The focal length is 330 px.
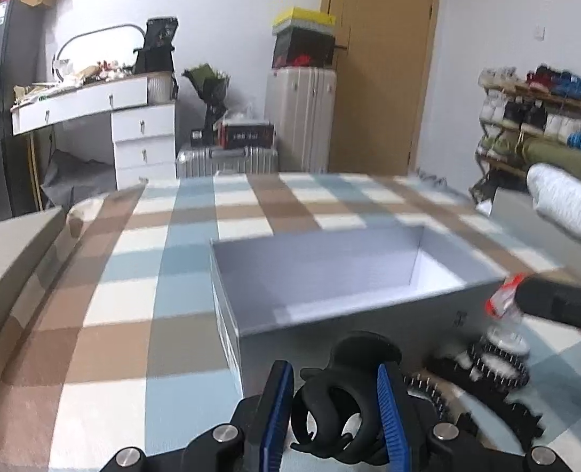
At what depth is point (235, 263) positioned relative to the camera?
0.735 ft

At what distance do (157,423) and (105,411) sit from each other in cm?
3.7

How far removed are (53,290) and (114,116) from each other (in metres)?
1.508

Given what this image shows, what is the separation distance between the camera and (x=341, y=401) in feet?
0.372

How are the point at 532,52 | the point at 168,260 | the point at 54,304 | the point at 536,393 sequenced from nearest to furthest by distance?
the point at 536,393 → the point at 54,304 → the point at 168,260 → the point at 532,52

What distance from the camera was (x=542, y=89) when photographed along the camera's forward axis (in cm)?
107.9

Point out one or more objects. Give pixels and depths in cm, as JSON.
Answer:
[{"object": "open grey box", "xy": [292, 348], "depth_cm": 14.3}, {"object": "plaid cloth", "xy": [121, 300], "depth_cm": 25.7}]

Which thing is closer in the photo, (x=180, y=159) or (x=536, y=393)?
(x=536, y=393)

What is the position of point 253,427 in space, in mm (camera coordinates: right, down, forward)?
(-11, 51, 77)

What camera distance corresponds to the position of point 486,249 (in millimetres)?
396

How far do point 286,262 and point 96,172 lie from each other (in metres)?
1.932

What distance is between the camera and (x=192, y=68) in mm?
1678

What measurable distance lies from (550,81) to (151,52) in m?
1.932

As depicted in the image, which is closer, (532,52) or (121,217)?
(121,217)

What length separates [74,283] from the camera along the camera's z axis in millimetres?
276

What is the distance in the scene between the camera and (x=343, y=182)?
0.633m

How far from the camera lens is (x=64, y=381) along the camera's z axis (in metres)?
0.168

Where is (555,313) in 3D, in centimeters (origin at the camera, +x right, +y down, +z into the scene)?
(11.8, 3.0, 10.8)
